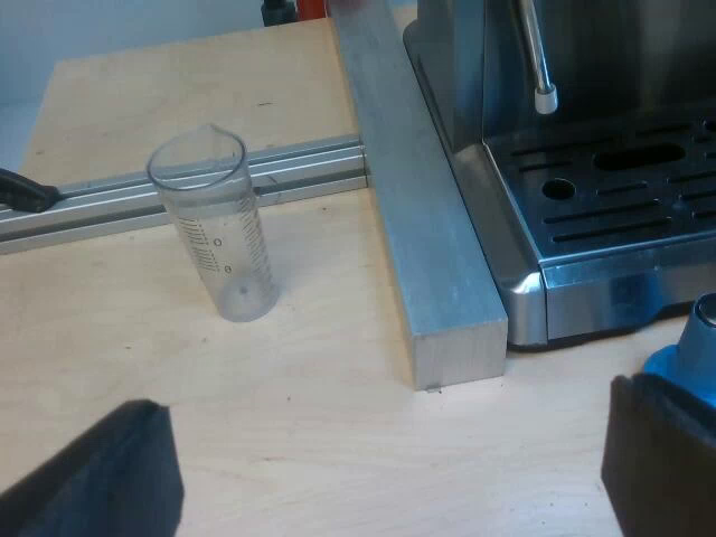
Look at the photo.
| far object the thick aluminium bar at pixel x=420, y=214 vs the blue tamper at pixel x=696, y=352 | The thick aluminium bar |
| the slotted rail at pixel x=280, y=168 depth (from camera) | 496 mm |
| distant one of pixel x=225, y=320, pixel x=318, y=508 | Pixel x=225, y=320 |
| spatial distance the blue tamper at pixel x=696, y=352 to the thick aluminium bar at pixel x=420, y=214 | 168 mm |
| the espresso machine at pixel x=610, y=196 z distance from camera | 390 mm |
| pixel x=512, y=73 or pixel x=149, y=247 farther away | Pixel x=149, y=247 |
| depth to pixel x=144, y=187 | 500 mm |
